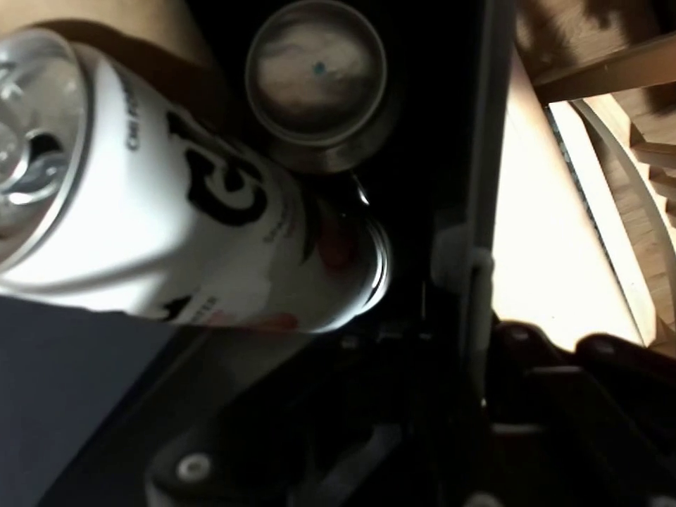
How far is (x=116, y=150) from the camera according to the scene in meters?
0.112

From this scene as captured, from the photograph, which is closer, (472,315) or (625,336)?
(472,315)

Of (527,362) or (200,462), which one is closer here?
(200,462)

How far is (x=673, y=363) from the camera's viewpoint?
11.3 centimetres

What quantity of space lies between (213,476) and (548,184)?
425mm

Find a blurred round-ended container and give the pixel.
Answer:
(317, 77)

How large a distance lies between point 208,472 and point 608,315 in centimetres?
46.3

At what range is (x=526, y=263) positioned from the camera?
1.535ft

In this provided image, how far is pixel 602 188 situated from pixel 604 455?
73.8 cm

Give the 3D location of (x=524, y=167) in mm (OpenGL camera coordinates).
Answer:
(162, 75, -446)

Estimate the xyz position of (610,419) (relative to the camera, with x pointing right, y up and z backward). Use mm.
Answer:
(47, -29, -88)

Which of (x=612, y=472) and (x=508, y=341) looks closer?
(x=612, y=472)

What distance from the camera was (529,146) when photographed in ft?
1.444

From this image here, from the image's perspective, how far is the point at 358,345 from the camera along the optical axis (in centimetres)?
11.9

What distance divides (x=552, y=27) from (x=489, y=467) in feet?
4.010

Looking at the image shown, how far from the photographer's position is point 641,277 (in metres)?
0.750

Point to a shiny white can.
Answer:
(179,203)

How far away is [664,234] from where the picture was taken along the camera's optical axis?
2.102ft

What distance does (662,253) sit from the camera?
2.205 feet
